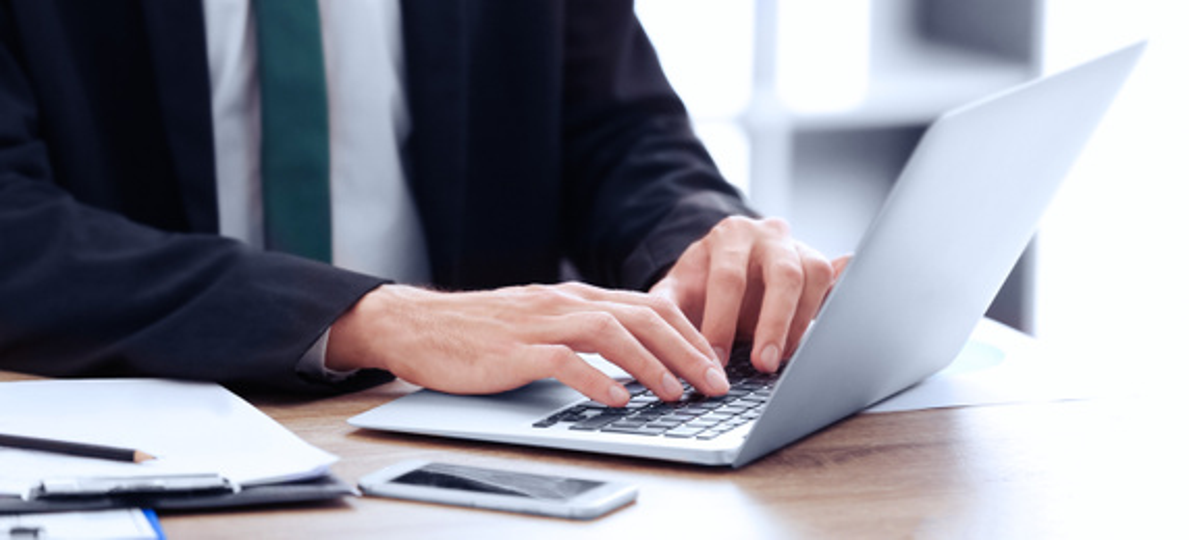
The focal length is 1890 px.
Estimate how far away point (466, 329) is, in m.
1.007
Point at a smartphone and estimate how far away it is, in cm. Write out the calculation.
Location: (497, 489)
Edge pixels: (360, 478), (635, 499)
Size in the image = sqrt((635 - 360)^2 + (499 - 478)^2) = 276 px
Real size ≈ 12.0 cm
Distance from the camera = focal length * real size / size in the image = 1890 * 12.0 / 276 = 82.2 cm
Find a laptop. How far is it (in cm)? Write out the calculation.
Location: (861, 312)
Edge pixels: (356, 424), (1142, 44)
Size in the image = sqrt((1142 - 356)^2 + (424 - 44)^2) = 873 px
Real size ≈ 42.5 cm
Distance from the camera = focal length * real size / size in the image = 1890 * 42.5 / 873 = 92.0 cm
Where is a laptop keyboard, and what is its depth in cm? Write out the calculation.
Location: (676, 412)
Edge pixels: (535, 426), (770, 393)
Size in the image = sqrt((770 - 535)^2 + (426 - 393)^2) = 237 px
Real size ≈ 11.8 cm
Distance from the camera = focal length * real size / size in the image = 1890 * 11.8 / 237 = 94.1 cm
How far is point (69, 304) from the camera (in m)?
1.078
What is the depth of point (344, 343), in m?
1.033
